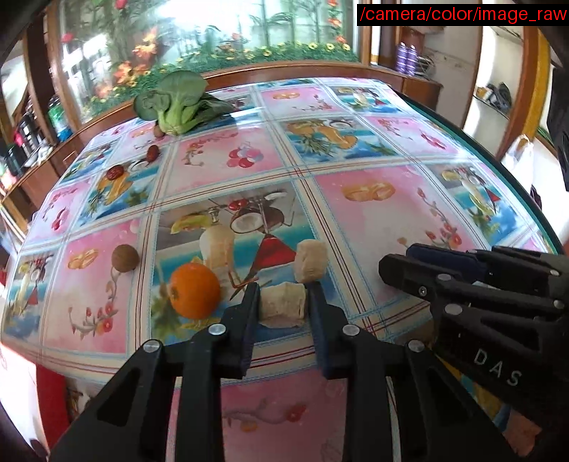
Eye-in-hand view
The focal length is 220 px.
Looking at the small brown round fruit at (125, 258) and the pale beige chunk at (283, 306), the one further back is the small brown round fruit.
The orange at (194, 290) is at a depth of eleven centimetres.
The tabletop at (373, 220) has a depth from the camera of sixteen centimetres.
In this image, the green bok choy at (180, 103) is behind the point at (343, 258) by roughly eleven centimetres.
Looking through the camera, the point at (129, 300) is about thirteen centimetres away.
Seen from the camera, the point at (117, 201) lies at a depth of twenty centimetres.
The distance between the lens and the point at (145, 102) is twenty-four centimetres.
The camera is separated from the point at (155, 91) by twenty-four centimetres.
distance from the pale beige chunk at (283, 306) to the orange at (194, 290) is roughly five centimetres
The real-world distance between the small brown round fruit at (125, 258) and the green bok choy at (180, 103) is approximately twenty-five centimetres.
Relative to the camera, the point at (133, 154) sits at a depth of twenty-seven centimetres.
